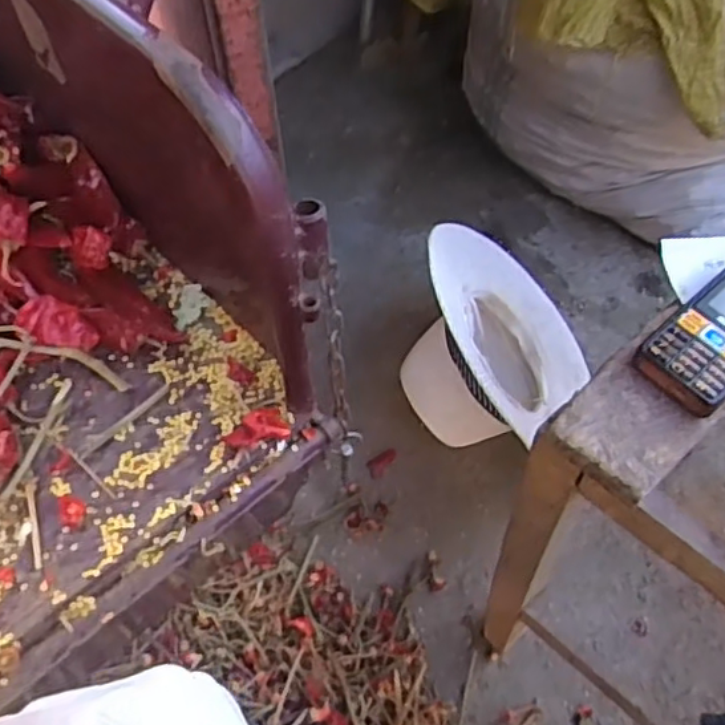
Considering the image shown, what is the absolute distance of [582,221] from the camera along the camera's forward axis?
1120mm

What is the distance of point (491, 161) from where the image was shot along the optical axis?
46.48 inches

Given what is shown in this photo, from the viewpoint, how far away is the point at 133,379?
0.51 meters

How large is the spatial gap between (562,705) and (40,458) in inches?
21.92

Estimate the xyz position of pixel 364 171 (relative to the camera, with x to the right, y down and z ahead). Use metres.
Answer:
(0.005, -0.302, 1.204)

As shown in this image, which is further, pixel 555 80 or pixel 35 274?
pixel 555 80

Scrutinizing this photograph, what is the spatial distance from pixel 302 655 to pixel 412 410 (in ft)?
0.99

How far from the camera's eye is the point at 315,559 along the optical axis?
32.63 inches

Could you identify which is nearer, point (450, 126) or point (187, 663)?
point (187, 663)

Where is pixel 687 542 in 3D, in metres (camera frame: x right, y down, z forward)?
(0.182, 0.101, 0.409)

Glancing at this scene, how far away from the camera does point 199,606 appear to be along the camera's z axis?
0.75 meters

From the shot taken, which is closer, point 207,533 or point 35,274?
point 207,533

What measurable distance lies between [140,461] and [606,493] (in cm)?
28.4

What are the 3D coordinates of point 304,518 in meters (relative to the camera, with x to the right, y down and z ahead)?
(-0.065, 0.179, 0.867)

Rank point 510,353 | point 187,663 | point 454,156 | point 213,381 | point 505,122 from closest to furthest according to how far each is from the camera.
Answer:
point 213,381
point 187,663
point 510,353
point 505,122
point 454,156

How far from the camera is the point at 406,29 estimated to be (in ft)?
4.30

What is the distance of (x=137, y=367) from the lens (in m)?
0.52

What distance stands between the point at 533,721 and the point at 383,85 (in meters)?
1.03

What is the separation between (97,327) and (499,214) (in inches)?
29.28

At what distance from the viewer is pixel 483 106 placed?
1.13 m

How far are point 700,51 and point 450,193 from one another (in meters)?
0.45

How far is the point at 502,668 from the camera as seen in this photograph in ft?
2.49

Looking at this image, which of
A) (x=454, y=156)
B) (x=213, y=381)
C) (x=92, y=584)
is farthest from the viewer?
(x=454, y=156)
